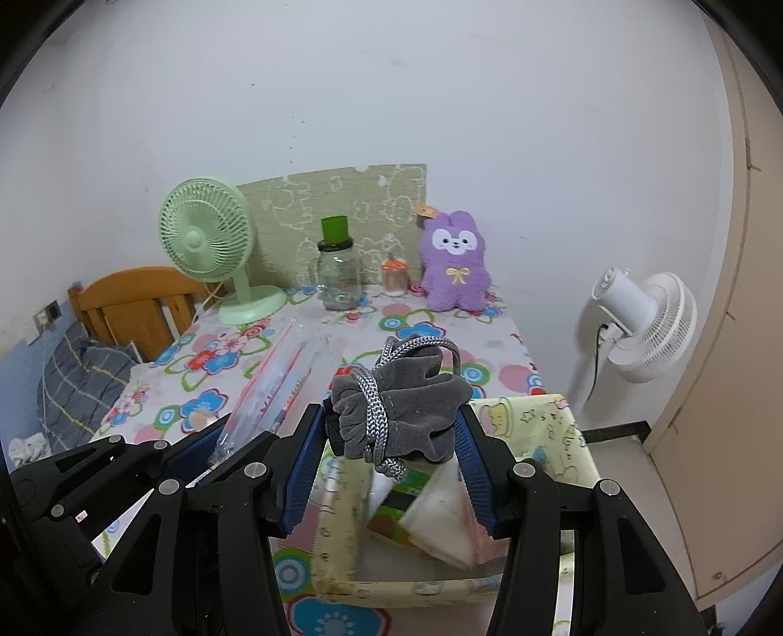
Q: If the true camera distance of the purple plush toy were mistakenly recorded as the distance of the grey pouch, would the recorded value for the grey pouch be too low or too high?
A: too high
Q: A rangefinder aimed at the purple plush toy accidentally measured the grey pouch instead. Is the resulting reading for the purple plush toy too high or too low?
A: too low
